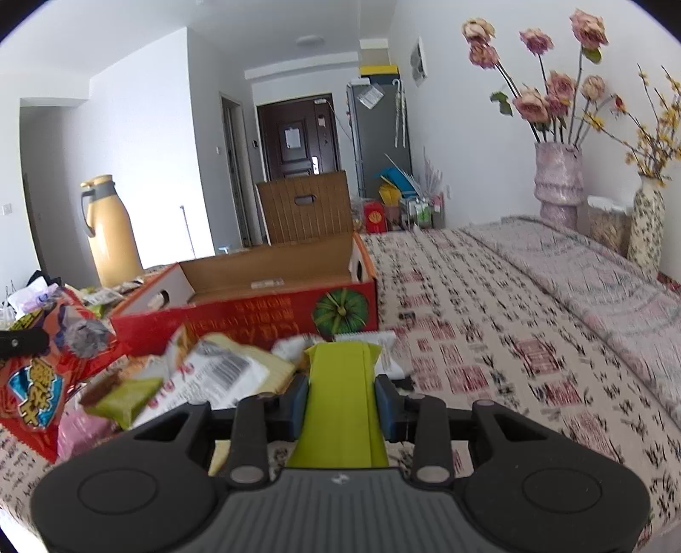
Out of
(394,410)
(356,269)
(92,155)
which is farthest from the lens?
(92,155)

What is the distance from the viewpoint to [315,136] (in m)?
4.24

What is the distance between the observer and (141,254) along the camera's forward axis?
108.83 inches

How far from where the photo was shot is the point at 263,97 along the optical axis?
388.2 cm

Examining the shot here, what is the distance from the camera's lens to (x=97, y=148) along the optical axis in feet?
7.37

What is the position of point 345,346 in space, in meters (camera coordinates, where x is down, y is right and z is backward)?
(0.019, 0.002, -0.156)

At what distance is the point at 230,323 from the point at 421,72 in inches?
91.65

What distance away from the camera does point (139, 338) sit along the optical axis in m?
0.32

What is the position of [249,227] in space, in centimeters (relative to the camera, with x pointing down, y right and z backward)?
(-103.6, -118.9, -388.8)

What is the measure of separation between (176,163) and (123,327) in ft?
9.13

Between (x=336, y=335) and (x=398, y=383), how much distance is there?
0.280 ft

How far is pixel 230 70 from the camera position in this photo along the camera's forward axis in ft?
9.86

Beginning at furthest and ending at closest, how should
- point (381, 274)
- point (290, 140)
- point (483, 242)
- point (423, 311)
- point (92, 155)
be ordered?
point (290, 140)
point (92, 155)
point (483, 242)
point (381, 274)
point (423, 311)

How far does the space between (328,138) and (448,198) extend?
314.2 cm

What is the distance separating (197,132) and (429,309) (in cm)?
293.3

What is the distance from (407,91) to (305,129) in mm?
2295

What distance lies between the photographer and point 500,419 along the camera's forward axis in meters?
0.08

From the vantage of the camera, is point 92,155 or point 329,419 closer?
point 329,419

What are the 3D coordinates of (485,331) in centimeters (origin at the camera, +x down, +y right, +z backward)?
(2.6, 15.6, -32.0)

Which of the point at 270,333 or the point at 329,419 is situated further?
the point at 270,333

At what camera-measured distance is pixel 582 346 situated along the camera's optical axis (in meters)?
0.26

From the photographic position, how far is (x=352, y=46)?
3092 millimetres
